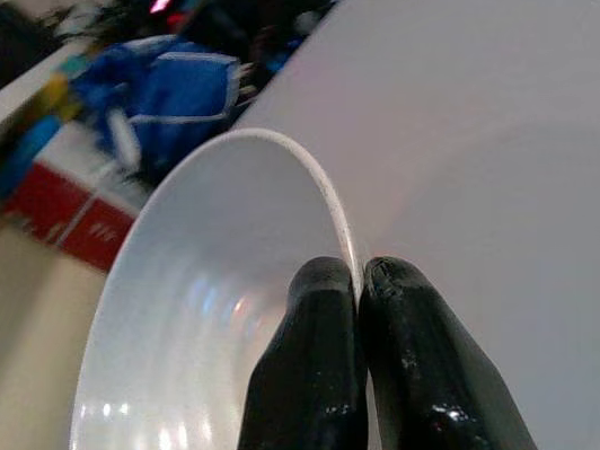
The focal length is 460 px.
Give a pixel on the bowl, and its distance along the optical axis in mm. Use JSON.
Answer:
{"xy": [197, 342], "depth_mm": 209}

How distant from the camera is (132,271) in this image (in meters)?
0.208

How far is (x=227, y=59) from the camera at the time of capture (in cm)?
89.0

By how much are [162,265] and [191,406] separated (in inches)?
2.48

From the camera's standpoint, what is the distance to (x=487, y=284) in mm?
205

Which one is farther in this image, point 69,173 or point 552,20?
point 69,173

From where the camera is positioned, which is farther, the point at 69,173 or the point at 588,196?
the point at 69,173

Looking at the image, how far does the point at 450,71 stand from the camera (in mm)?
330

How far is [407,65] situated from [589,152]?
214 millimetres

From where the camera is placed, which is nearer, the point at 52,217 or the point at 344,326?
the point at 344,326

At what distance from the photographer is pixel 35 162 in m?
0.846

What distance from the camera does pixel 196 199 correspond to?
193 mm

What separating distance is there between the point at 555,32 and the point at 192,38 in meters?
0.948

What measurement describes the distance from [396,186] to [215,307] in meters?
0.151

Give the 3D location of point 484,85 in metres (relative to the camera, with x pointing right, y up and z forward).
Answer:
(0.118, 0.089, 0.289)

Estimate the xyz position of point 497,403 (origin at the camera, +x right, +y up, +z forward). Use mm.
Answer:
(27, -24, 60)

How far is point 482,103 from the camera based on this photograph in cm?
28.1

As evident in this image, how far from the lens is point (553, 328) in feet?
0.564
